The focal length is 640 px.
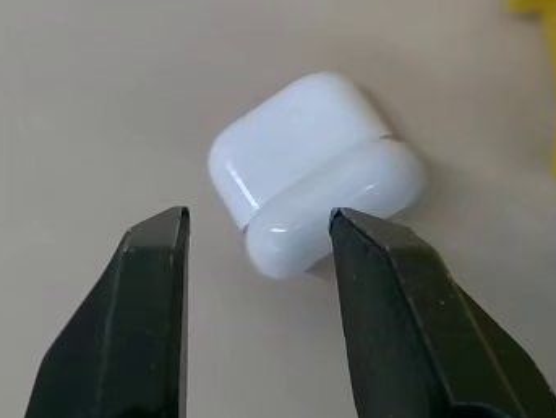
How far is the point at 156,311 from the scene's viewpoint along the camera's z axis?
6.8cm

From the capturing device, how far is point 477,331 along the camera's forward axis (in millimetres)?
71

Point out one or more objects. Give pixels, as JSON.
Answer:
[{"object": "white case", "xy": [315, 169]}]

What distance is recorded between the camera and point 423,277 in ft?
0.251

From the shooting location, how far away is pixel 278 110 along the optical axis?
15.3cm
